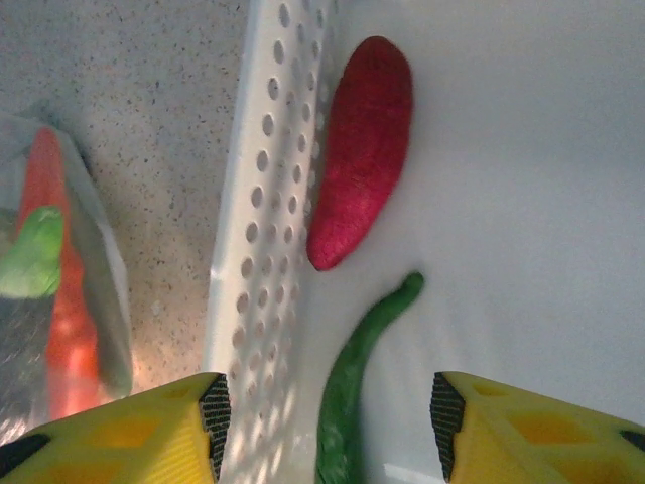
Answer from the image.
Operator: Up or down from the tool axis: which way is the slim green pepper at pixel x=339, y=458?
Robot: Down
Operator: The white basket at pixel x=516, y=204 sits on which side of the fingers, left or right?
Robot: Right
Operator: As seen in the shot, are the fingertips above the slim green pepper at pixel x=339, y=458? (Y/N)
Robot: Y
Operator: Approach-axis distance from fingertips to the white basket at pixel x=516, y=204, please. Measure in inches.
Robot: ~4.3 in
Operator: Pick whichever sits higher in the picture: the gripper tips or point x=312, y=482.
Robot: The gripper tips
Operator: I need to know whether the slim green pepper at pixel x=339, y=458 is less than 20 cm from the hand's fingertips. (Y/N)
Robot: Y
